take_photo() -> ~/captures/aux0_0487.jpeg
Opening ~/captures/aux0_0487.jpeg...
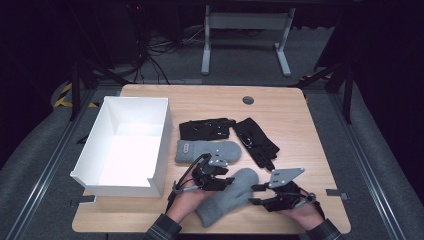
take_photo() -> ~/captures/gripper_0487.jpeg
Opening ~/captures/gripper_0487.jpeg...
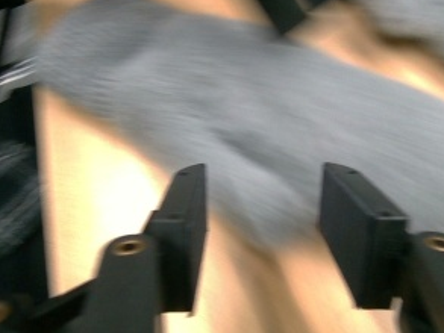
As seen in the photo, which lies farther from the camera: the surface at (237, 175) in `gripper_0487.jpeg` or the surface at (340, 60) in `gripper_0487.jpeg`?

surface at (340, 60) in `gripper_0487.jpeg`

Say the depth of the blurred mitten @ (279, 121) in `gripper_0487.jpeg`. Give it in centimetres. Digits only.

16

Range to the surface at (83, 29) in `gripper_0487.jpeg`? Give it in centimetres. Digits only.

21

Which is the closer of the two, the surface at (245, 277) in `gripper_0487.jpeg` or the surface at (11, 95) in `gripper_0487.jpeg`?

surface at (245, 277) in `gripper_0487.jpeg`

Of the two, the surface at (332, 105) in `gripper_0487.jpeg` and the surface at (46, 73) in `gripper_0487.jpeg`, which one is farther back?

surface at (46, 73) in `gripper_0487.jpeg`

